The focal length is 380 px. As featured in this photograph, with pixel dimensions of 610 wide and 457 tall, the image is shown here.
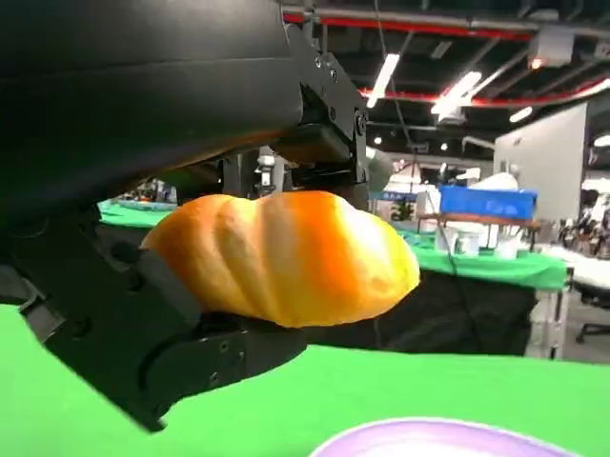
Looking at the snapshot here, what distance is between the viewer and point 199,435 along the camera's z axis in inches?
9.85

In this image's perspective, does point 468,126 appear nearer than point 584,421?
No

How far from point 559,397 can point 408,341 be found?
536 millimetres

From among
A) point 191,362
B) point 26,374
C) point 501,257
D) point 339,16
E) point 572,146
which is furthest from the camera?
point 339,16

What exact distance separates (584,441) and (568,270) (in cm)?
73.8

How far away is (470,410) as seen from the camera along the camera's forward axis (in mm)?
311

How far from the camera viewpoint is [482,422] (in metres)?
0.295

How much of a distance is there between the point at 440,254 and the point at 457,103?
6.391 metres

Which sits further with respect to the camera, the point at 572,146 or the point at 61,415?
the point at 572,146

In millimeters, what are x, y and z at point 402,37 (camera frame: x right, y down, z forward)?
(1271, -2659, 5126)

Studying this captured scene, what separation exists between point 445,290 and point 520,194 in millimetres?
327

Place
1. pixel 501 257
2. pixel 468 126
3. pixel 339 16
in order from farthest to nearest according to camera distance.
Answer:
1. pixel 468 126
2. pixel 339 16
3. pixel 501 257

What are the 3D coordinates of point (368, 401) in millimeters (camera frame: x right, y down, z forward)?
(49, 146, 316)

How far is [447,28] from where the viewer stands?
4.344 metres

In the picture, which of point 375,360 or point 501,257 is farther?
point 501,257

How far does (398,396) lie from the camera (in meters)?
0.328

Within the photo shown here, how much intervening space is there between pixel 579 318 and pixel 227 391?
13.180 feet

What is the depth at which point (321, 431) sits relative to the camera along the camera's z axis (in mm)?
266

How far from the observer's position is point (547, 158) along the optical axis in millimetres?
1256

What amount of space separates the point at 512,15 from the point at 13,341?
17.456ft

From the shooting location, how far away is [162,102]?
0.065 m

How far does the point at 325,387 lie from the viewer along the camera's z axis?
13.15 inches

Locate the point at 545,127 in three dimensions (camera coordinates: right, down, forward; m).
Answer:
(0.807, -0.354, 1.274)
